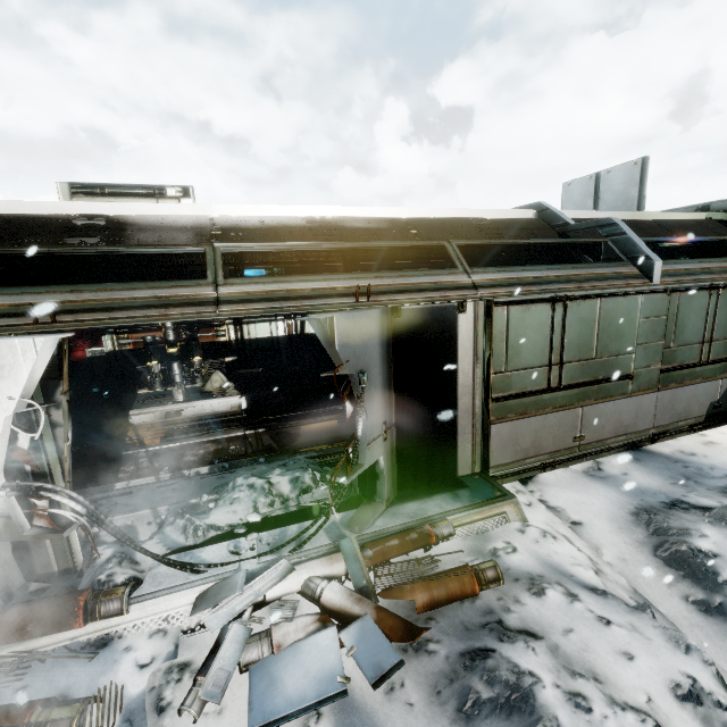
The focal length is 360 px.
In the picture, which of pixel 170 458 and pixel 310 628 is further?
pixel 170 458

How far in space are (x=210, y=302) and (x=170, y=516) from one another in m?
2.82

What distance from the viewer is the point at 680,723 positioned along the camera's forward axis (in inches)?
100

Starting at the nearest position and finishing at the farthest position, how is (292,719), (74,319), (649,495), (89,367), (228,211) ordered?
(292,719) → (74,319) → (649,495) → (228,211) → (89,367)

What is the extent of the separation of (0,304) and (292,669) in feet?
14.9

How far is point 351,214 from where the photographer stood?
7301 mm

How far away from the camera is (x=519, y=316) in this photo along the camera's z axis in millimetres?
5266

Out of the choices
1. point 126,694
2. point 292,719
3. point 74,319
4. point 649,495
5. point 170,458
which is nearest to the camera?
point 292,719

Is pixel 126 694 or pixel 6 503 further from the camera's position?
pixel 6 503

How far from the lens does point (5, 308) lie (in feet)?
12.3

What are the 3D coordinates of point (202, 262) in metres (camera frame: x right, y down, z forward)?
(-3.89, -2.43, 8.80)

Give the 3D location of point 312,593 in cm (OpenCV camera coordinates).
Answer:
(-52, 238, 376)

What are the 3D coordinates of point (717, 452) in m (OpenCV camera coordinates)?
(6.27, 1.58, 6.44)

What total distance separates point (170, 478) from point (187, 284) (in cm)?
431

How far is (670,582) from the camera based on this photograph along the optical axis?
4152mm

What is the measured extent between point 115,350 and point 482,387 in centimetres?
1082

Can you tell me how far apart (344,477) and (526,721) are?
2.39m

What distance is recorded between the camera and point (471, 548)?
445cm

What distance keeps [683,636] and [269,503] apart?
4.47m

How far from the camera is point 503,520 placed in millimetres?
4910

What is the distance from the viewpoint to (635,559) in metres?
4.46

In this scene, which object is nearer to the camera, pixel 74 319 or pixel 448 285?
pixel 74 319

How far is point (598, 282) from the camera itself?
241 inches
